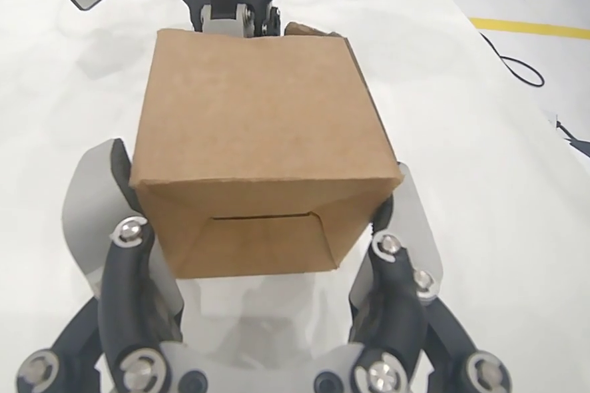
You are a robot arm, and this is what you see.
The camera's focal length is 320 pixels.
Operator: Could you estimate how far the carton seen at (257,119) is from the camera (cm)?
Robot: Roughly 10.4 cm.
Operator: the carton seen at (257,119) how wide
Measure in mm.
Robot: Roughly 79 mm.
